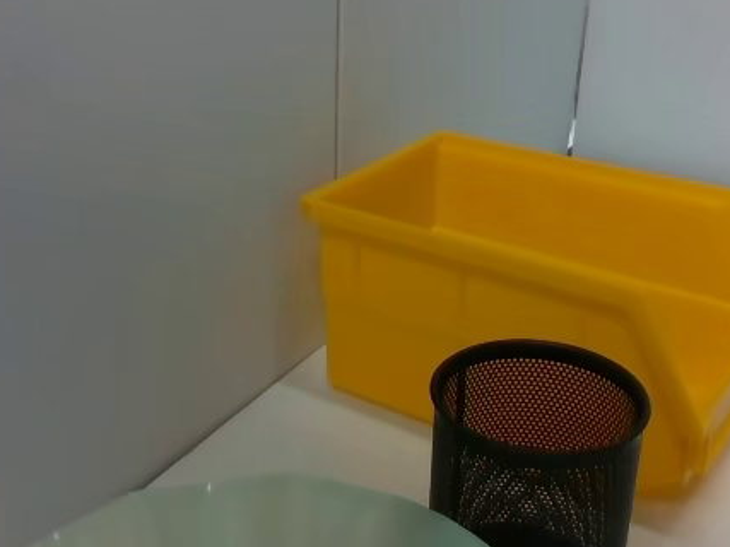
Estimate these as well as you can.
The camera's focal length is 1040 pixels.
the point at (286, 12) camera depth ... 0.524 m
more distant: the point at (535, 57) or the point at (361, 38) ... The point at (535, 57)
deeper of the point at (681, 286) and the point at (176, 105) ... The point at (681, 286)
